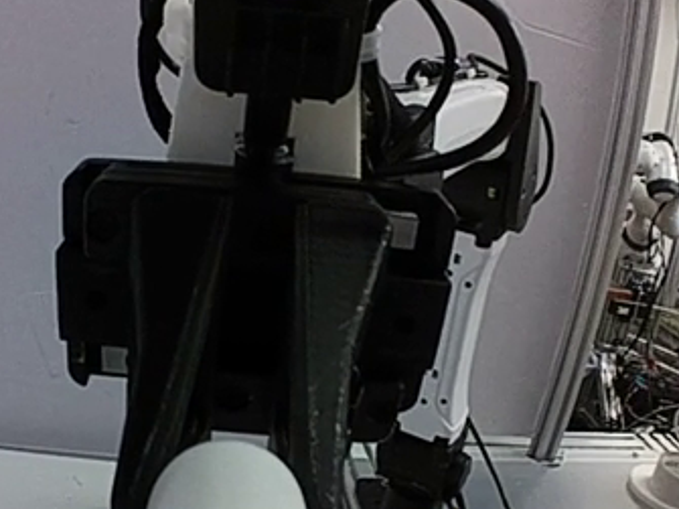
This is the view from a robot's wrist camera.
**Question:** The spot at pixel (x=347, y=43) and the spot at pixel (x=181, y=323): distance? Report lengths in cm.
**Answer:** They're about 6.9 cm apart.

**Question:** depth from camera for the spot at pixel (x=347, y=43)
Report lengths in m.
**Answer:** 0.145 m.

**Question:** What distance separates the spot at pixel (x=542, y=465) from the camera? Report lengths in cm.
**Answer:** It's about 88.6 cm away.

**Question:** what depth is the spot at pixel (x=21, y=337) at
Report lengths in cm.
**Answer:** 72.9 cm or so.

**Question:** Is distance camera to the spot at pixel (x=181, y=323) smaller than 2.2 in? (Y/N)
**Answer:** N

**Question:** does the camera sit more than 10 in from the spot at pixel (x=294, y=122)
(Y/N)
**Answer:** N

